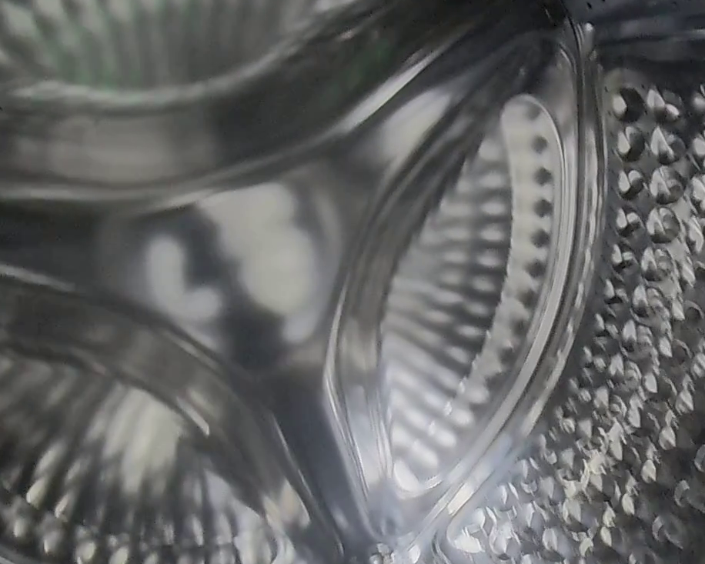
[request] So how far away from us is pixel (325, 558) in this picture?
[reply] The depth is 9.5 in.
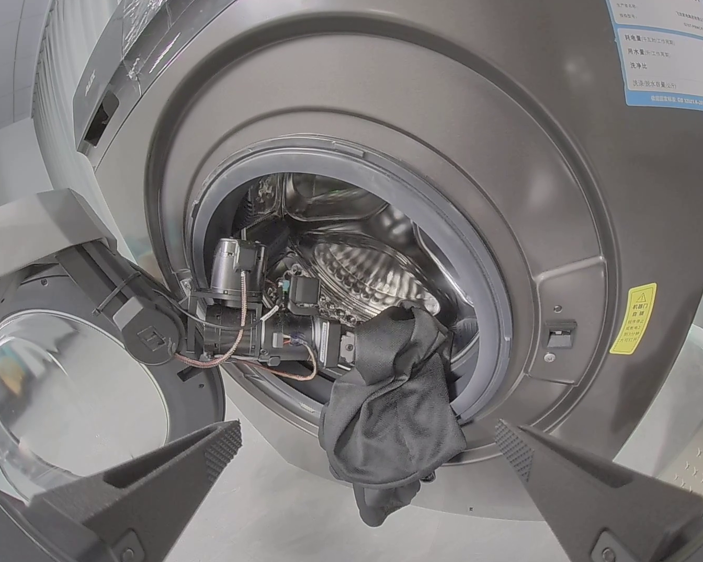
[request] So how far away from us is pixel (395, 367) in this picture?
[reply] The depth is 10.4 in.
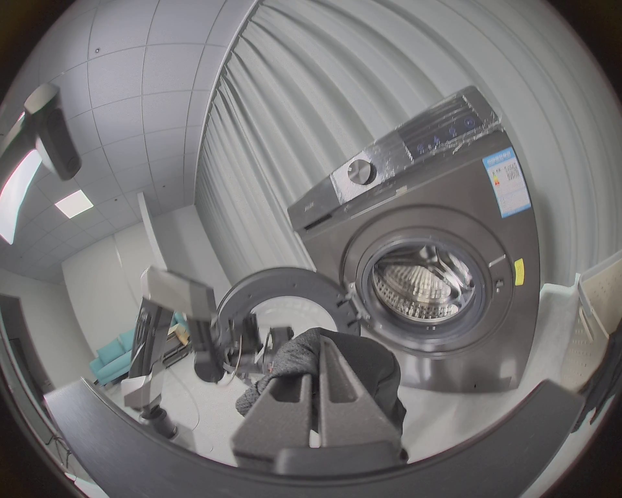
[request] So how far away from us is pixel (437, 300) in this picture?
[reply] The depth is 22.8 in.
